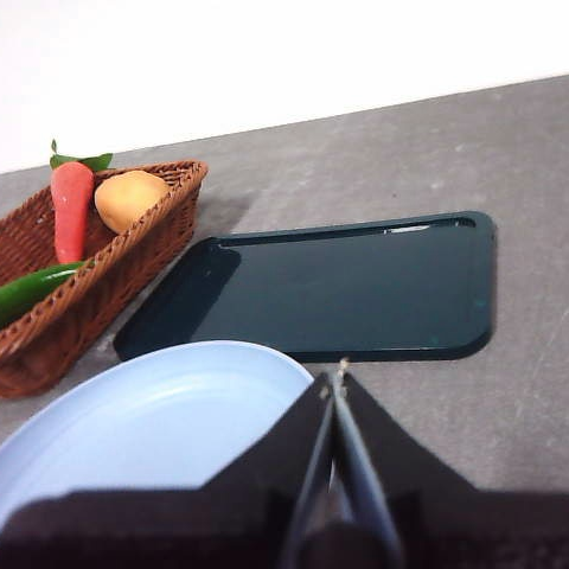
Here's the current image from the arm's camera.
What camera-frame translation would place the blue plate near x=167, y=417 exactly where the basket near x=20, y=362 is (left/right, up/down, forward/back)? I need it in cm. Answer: left by 10; up by 3; forward by 2
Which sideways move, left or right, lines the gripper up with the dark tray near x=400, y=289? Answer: right
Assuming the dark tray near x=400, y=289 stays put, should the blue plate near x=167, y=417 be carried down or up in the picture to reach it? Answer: up
